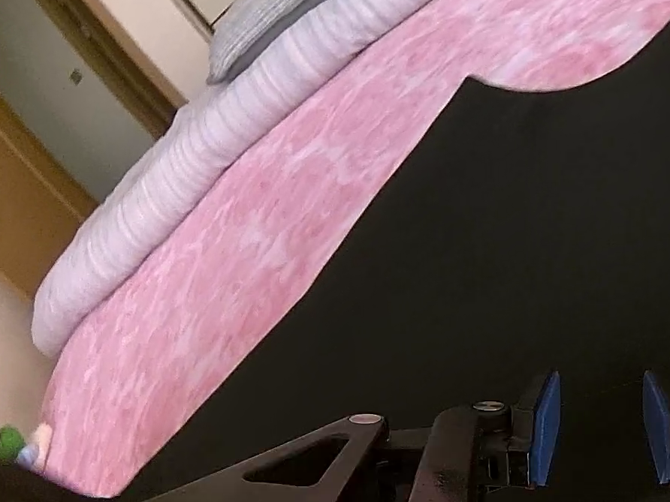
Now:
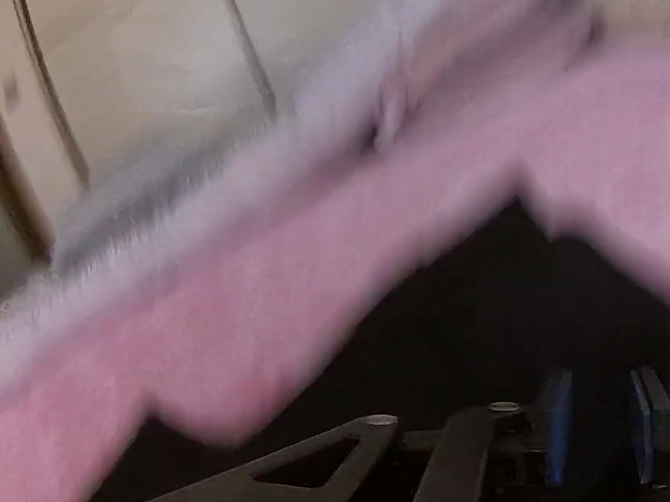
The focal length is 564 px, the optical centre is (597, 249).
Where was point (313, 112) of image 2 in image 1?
out of view
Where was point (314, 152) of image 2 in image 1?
out of view
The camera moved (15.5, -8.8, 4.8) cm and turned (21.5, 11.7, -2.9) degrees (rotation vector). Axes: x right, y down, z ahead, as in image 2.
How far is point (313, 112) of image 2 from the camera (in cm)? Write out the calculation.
Match in image 1: out of view, so can't triangulate
Depth ≈ 73.9 cm
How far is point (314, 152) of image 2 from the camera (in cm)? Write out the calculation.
Match in image 1: out of view, so can't triangulate
Depth ≈ 76.1 cm
